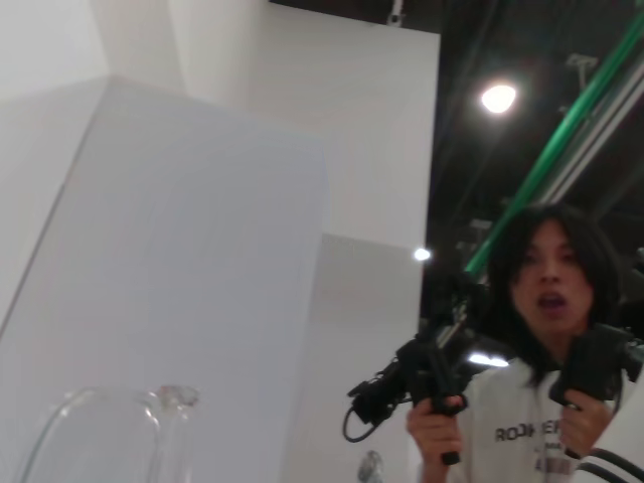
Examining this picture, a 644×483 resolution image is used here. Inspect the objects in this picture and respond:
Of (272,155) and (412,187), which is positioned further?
(412,187)

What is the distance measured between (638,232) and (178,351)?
4474mm

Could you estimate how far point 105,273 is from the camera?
0.89m

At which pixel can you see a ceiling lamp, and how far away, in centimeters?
(498, 98), 397.8 centimeters

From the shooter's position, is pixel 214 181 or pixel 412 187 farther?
pixel 412 187

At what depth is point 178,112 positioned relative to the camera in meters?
1.05

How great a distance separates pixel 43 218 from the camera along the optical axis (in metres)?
0.89

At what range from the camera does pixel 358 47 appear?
2.67 meters

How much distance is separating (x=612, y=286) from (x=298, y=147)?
60.5 cm

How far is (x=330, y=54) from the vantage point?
262.2 centimetres

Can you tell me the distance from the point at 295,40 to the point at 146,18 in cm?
135.6

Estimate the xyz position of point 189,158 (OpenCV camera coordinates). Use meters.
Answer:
(-0.208, -0.142, 1.016)

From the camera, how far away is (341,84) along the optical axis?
254.2cm

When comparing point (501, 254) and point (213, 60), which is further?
point (213, 60)

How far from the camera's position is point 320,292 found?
209.3 cm

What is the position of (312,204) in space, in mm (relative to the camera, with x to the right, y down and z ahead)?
(-5, -67, 1031)

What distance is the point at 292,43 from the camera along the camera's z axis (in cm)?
262.2

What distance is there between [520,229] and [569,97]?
3158mm
